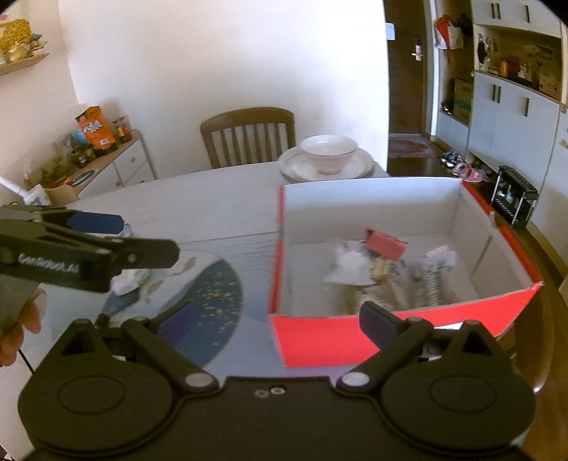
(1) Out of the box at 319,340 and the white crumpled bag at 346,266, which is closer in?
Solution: the box
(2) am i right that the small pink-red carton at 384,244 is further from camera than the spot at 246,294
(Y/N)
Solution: N
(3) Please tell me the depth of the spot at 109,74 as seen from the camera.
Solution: around 96.0 cm
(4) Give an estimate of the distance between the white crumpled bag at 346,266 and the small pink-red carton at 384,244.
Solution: around 6.3 cm
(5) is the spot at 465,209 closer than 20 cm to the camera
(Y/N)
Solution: N
